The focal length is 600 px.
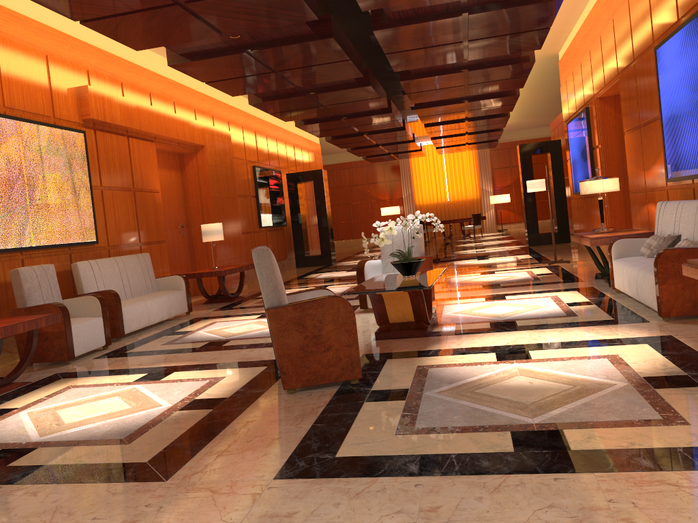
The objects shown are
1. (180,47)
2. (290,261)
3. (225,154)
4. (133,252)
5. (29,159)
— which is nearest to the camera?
(29,159)

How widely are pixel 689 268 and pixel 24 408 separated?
4.55 meters

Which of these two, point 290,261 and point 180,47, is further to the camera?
point 290,261

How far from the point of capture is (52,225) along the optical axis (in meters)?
6.93

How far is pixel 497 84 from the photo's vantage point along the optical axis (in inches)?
434

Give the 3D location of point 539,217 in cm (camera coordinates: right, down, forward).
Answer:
(812, -84, 2574)

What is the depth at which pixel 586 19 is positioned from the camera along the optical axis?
990 centimetres

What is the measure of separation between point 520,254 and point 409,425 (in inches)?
403

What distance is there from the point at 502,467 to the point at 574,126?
10.1 metres

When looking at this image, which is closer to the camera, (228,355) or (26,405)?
(26,405)

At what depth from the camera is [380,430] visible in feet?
10.1

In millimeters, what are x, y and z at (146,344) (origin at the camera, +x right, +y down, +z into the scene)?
(-2148, 1140, 6397)

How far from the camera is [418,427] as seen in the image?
306 centimetres

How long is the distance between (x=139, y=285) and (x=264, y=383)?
14.3ft

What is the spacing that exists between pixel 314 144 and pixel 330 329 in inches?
654

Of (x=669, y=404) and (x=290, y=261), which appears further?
(x=290, y=261)

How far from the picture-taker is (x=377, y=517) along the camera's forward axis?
2.18m

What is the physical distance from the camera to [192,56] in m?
7.59

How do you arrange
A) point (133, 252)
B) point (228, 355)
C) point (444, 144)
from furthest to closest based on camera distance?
point (444, 144), point (133, 252), point (228, 355)

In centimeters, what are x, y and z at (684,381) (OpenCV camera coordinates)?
(185, 80, 333)

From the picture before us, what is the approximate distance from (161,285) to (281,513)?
6.64 meters

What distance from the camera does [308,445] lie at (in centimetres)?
297

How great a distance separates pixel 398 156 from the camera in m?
22.3
